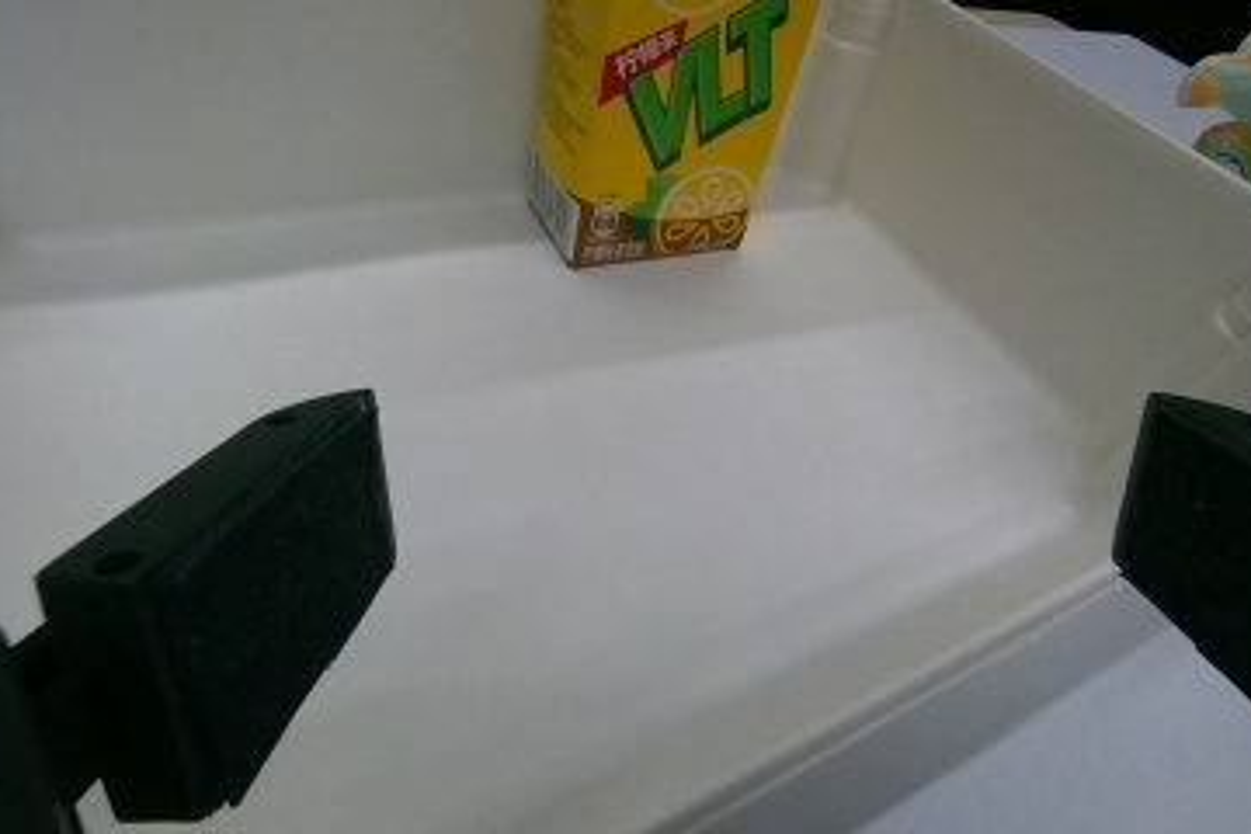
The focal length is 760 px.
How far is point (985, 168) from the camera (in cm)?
24.6
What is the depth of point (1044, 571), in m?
0.189
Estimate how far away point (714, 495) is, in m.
0.188
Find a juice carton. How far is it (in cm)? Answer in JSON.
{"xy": [665, 71], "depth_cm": 20.1}
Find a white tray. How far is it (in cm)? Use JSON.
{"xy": [759, 456], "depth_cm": 20.0}
